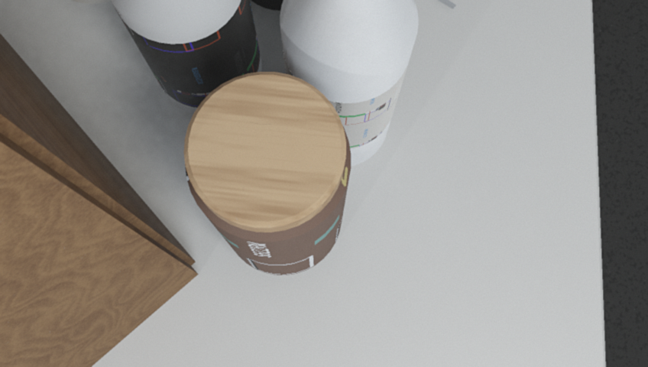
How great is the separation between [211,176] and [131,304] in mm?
118

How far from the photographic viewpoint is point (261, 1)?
0.454 metres

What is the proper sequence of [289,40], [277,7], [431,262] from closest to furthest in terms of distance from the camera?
[289,40], [431,262], [277,7]

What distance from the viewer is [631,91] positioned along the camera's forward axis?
1.306 metres

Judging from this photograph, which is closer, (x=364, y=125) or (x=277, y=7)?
(x=364, y=125)

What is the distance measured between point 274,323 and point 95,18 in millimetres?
225

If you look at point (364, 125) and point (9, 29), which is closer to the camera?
point (364, 125)

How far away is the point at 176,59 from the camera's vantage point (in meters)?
0.359

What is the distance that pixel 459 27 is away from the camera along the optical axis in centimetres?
46.0

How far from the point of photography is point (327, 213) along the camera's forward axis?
0.295m

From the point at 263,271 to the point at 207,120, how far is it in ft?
0.478

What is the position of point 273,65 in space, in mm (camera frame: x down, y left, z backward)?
(-75, 32, -453)

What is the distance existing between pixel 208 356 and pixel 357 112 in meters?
0.171

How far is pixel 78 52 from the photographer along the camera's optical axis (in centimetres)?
45.4

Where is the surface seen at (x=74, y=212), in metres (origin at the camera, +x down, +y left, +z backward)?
(0.009, 0.076, -0.220)

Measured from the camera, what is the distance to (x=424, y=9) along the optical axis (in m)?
0.462

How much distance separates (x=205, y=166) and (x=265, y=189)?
0.083ft

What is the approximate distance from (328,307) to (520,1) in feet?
0.761

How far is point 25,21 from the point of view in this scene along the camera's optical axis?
45.8 centimetres

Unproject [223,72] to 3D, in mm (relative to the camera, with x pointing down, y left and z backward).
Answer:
(-60, 54, -388)

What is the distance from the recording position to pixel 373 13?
272 mm

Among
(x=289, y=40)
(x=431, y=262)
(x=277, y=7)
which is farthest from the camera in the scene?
(x=277, y=7)

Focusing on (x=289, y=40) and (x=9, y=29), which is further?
(x=9, y=29)
